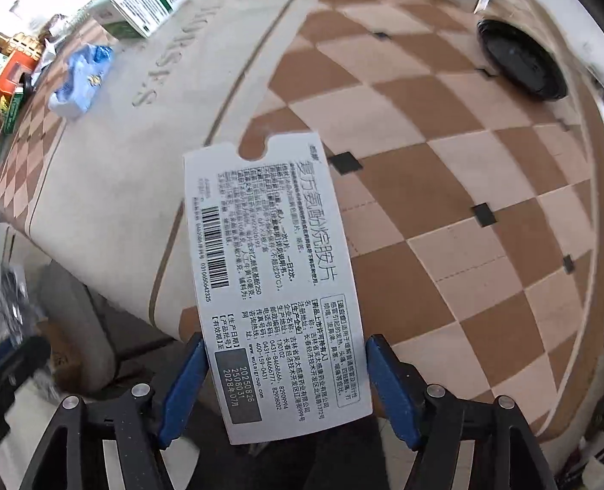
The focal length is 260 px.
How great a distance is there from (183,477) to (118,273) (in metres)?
0.828

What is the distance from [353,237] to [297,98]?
0.107m

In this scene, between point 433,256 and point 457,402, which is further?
point 433,256

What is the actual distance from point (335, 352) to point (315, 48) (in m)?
0.221

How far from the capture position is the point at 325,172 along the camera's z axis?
126 millimetres

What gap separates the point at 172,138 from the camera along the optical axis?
18.3 centimetres

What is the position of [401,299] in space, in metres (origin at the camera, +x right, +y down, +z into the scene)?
(0.053, 0.028, 0.131)

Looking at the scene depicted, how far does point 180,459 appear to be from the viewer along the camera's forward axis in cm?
58.3

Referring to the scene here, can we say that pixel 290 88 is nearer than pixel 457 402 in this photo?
No

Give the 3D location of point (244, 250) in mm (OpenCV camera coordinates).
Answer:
(-25, 2, 111)

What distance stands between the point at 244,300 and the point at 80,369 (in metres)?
0.840

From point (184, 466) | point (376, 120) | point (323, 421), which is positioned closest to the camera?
point (323, 421)

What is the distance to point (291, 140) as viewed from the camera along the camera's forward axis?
0.416 ft

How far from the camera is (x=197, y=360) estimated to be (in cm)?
9.0

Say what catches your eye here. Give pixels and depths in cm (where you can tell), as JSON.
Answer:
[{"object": "black round lid", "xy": [520, 60]}, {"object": "flat white medicine card", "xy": [277, 286], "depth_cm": 10.9}, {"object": "checkered tablecloth", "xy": [438, 184], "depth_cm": 13.9}]

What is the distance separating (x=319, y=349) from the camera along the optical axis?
106mm

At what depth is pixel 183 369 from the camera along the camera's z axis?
79mm

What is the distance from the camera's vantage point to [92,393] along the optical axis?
0.510m
